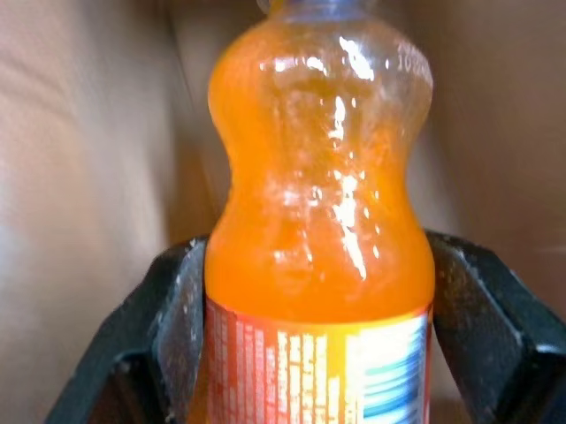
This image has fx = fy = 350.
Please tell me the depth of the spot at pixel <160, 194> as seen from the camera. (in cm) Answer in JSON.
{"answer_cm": 17.5}
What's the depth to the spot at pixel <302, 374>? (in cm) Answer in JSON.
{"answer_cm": 6.5}
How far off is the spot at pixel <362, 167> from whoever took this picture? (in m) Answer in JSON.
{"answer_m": 0.075}
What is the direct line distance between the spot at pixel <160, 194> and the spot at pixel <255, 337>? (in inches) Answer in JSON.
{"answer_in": 4.9}
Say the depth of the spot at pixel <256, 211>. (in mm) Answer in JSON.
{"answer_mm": 78}
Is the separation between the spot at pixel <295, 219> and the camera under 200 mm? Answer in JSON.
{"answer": true}
